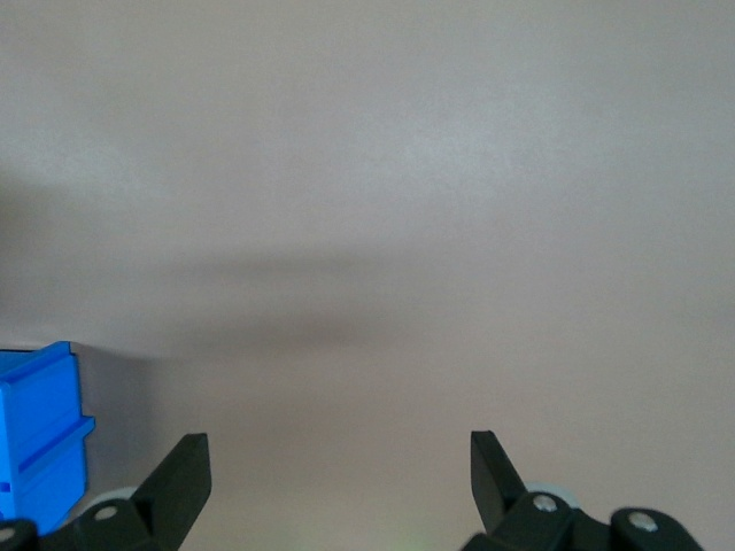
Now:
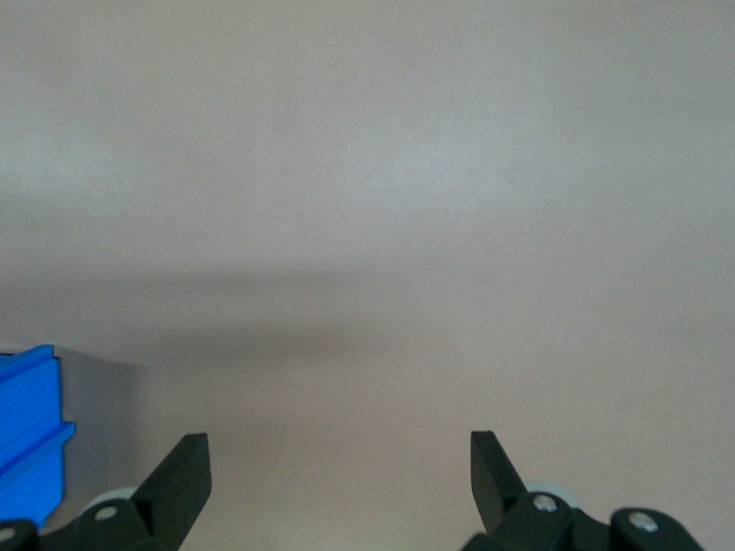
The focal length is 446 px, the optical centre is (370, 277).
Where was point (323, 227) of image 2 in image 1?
[333, 218]
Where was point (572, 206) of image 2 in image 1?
[593, 189]
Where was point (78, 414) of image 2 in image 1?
[97, 409]
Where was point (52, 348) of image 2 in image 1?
[69, 344]
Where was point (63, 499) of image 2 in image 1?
[86, 492]
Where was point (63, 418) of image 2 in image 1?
[83, 413]
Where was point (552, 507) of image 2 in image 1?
on the gripper
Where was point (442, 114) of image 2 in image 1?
[454, 96]
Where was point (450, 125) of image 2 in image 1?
[463, 108]
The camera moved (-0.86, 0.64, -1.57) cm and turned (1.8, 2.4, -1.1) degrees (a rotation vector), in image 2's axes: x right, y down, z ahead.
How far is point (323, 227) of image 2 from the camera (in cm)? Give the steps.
Match in image 1: (333, 218)
Lens distortion: small
With the camera's turn undone = (333, 218) rotated by (-1.8, -2.4, 1.1) degrees = (315, 231)
Shift in x = 315 − 323 = -8 px, too small to triangulate
Depth ≈ 61.2 cm
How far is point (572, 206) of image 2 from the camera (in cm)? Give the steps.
Match in image 1: (593, 189)
Lens distortion: small
With the camera's turn undone = (593, 189) rotated by (-1.8, -2.4, 1.1) degrees = (570, 209)
Shift in y = 209 − 206 = 3 px, too small to triangulate
Depth ≈ 60.9 cm
